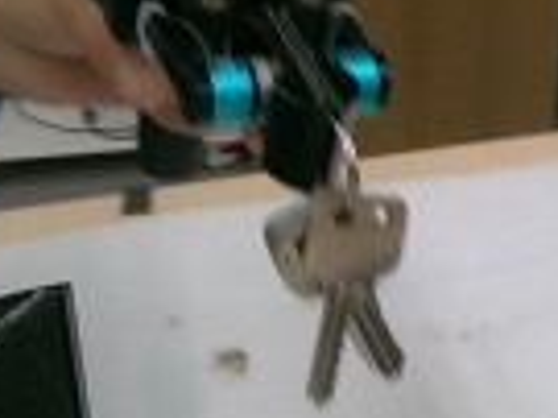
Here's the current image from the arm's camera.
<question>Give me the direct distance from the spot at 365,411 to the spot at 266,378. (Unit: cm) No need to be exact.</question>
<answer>Just about 6 cm.</answer>
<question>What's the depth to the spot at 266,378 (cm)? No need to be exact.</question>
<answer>Somewhere near 47 cm.</answer>
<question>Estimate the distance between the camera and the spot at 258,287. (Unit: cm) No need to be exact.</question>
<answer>That's 54 cm.</answer>
